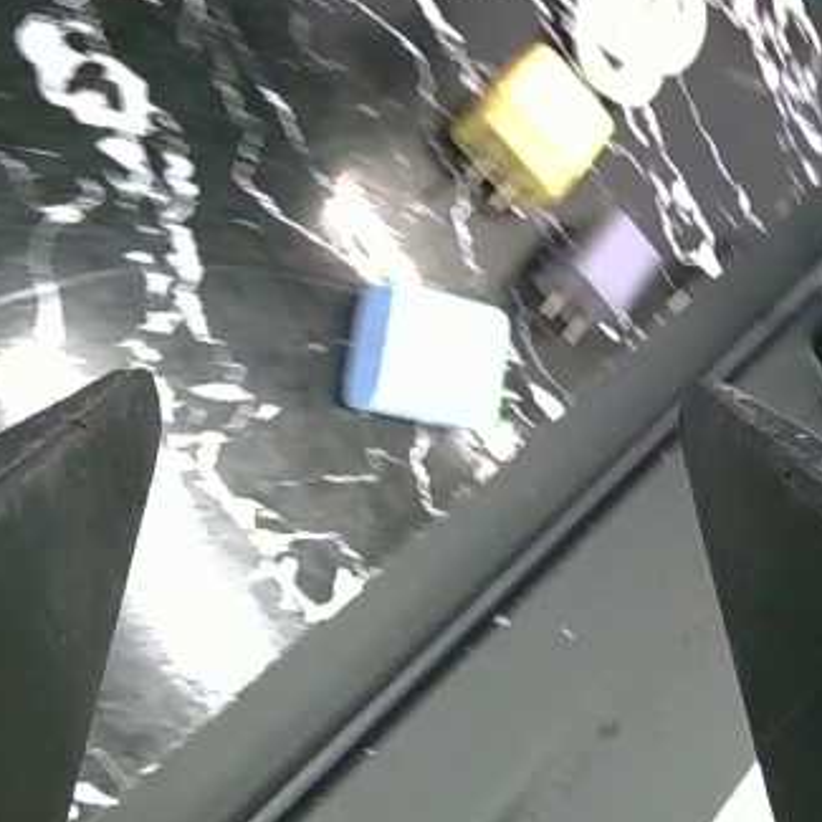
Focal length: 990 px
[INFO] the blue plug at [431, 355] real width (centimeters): 5.1
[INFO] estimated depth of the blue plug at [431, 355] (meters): 0.313
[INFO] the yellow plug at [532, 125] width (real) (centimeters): 5.6
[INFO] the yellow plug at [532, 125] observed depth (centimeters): 34.9
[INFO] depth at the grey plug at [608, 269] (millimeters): 354
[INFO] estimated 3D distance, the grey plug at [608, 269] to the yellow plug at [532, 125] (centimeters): 5.8
